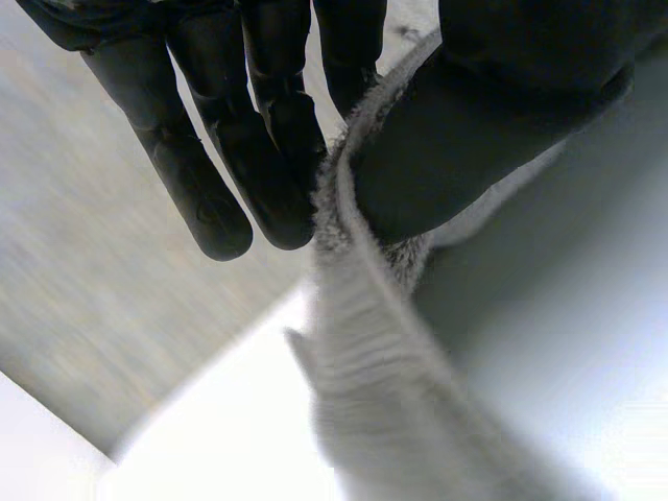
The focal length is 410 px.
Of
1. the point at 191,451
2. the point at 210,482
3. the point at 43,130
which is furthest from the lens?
the point at 43,130

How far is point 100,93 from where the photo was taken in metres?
0.516

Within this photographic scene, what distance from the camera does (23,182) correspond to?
0.505 metres

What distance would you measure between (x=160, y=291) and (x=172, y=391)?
149 mm

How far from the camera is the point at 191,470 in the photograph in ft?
1.240

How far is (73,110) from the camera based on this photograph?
51.0 centimetres

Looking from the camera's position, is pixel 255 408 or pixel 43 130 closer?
pixel 255 408

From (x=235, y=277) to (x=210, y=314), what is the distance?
2.56 inches

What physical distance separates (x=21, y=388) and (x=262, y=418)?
1.268 ft

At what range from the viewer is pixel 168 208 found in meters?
0.558

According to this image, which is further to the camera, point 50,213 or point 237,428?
point 50,213

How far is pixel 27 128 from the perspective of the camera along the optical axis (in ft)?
1.636

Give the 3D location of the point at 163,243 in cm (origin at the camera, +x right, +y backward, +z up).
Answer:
(-23.6, -56.2, 1.4)

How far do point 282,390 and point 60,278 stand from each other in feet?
1.162

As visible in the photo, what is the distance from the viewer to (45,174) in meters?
0.510

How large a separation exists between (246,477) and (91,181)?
42.3 cm

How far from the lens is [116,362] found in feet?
1.849

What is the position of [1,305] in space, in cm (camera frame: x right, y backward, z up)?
(-42.2, -51.4, -6.5)

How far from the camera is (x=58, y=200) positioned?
1.701 ft

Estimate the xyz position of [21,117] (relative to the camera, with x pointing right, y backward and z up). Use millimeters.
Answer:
(-382, -495, 167)

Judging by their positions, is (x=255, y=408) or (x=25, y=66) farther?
(x=25, y=66)

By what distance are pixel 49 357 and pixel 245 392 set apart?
300 millimetres

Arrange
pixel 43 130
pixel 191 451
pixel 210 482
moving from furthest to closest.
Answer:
pixel 43 130, pixel 191 451, pixel 210 482
